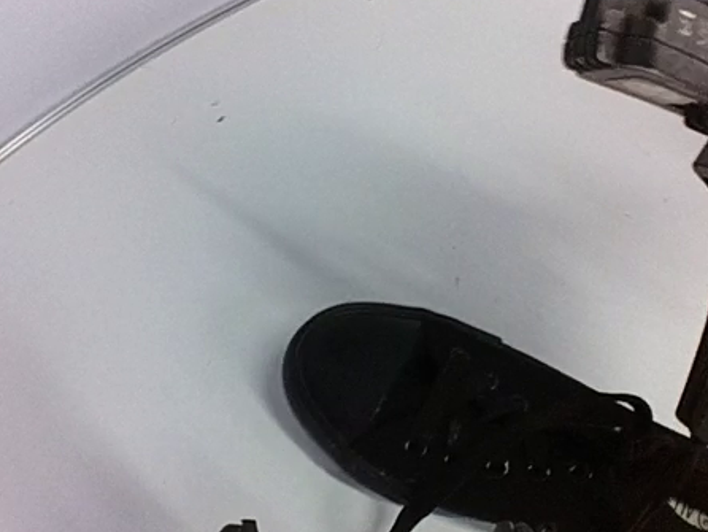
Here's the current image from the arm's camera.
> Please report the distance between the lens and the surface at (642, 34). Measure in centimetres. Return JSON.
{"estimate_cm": 9.4}
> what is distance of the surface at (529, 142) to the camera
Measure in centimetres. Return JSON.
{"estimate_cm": 36.5}
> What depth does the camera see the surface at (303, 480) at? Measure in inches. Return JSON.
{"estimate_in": 9.3}
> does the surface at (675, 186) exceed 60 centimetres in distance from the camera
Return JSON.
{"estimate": false}
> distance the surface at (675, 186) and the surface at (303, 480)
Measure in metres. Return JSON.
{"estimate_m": 0.321}
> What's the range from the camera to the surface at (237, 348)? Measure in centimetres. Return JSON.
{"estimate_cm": 27.4}
